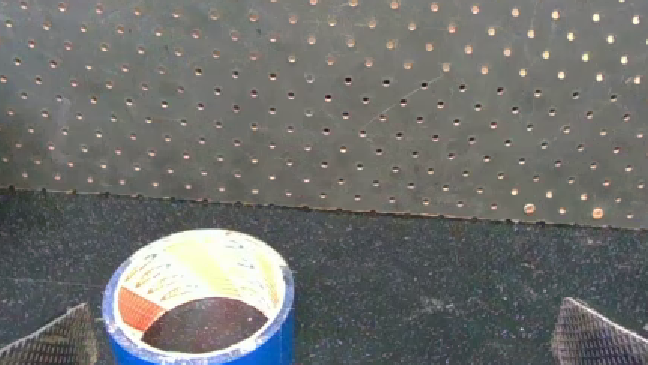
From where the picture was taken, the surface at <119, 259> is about 33.0 cm away.
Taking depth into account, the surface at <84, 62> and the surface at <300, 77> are 15.2 cm apart.
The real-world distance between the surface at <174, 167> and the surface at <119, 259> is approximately 7.9 cm.
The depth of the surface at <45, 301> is 29.7 cm.
